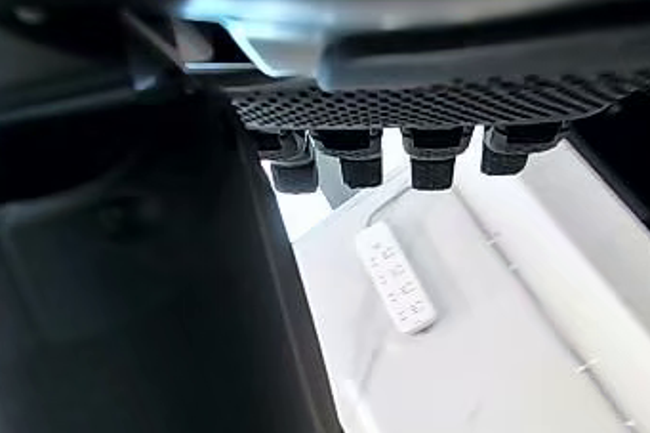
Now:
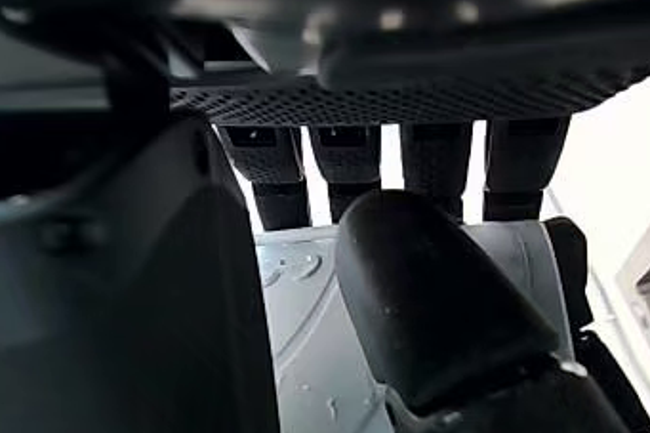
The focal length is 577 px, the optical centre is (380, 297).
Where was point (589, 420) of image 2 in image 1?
moved
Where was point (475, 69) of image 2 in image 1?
on the gripper
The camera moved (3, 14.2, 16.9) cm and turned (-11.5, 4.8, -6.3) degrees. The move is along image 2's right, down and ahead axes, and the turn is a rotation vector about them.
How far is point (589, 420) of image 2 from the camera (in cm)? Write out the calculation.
Match in image 1: it moved, so can't triangulate
Depth ≈ 6.5 cm
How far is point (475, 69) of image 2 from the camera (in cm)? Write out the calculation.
Match in image 1: it moves with the camera, so can't triangulate
Depth ≈ 5.6 cm
